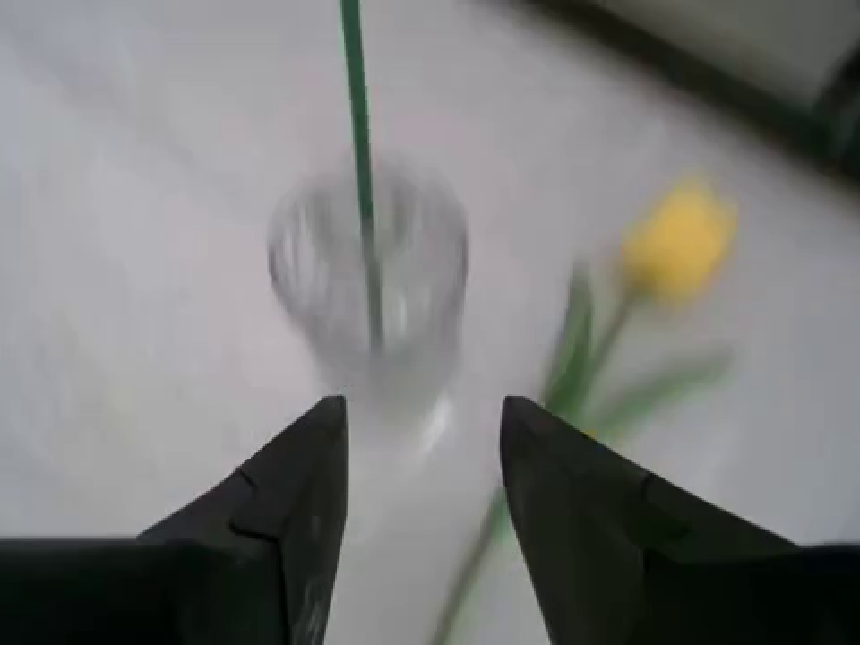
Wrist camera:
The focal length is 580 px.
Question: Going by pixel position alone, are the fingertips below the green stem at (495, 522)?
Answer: No

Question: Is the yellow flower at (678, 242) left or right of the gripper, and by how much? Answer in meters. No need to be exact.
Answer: Right: 0.12 meters

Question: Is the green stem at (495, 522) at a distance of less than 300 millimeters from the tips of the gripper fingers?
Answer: Yes

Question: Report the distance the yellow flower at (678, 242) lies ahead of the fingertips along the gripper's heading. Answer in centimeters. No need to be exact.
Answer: 14 centimeters

